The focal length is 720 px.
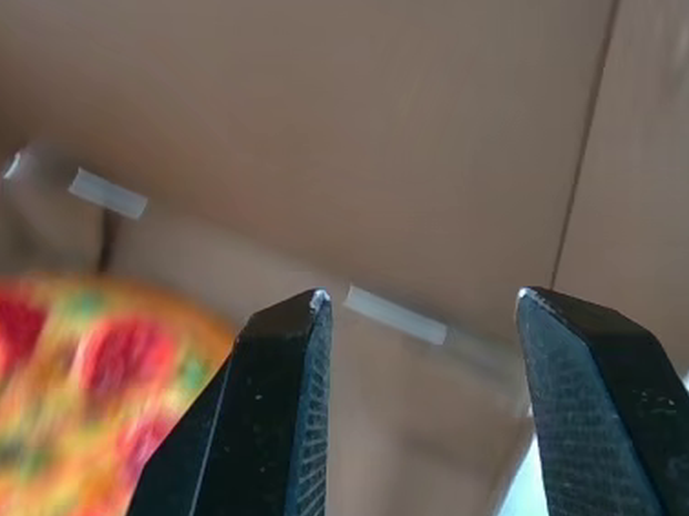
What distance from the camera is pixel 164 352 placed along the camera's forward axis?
9.28 inches

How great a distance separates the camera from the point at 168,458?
0.066 m

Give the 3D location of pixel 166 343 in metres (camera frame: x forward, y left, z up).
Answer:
(0.237, 0.058, -0.028)

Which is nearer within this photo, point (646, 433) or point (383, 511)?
point (646, 433)

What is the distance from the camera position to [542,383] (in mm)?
92

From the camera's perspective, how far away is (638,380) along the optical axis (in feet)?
0.227

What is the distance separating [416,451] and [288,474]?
170 millimetres

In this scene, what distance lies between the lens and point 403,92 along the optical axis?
0.129m

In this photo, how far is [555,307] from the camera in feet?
0.284

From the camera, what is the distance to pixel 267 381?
72 mm

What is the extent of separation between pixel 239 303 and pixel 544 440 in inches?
6.69

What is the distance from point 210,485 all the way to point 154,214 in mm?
208

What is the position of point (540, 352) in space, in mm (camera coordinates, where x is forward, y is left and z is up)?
(92, -25, -12)

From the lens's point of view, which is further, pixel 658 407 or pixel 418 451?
pixel 418 451

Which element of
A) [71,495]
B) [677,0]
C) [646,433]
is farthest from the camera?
[71,495]

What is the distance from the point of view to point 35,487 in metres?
0.209

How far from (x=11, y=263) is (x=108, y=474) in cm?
9.5
